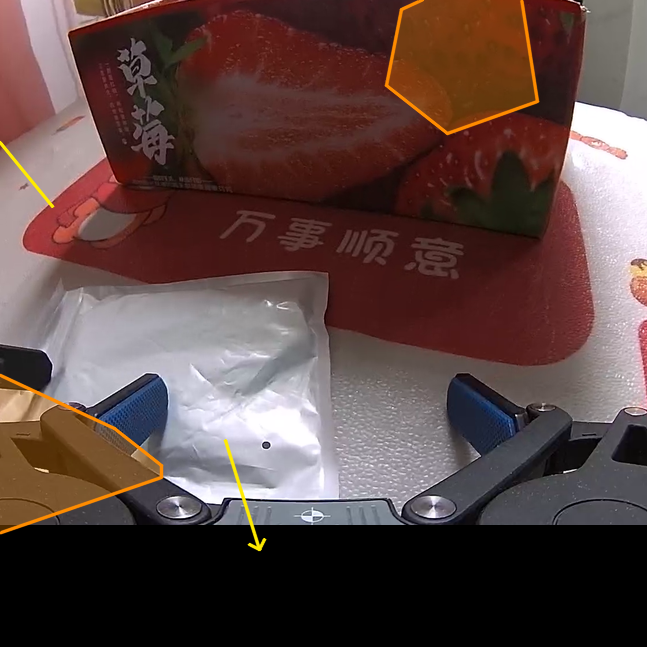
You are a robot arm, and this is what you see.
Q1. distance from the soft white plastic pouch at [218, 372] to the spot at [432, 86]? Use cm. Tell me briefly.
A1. About 15.9cm, straight-line.

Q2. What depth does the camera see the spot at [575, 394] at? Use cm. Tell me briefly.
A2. The spot at [575, 394] sits about 14.8cm away.

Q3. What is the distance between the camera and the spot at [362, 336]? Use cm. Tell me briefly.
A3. Maybe 18.5cm.

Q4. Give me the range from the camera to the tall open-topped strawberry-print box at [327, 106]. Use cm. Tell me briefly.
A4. Depth: 21.5cm.

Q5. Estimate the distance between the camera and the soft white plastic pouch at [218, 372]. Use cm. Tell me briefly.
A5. That's 16.2cm.

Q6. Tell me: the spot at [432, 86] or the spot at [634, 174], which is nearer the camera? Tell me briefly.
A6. The spot at [432, 86] is closest.

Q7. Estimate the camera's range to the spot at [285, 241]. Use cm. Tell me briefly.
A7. 24.0cm from the camera.

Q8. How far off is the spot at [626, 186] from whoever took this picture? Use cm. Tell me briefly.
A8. Around 25.6cm.

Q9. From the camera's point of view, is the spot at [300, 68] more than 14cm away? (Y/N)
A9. Y

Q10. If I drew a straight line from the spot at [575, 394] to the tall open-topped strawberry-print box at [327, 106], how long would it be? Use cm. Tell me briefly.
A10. They're about 18.0cm apart.

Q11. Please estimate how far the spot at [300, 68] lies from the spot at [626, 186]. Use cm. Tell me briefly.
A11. approx 24.3cm

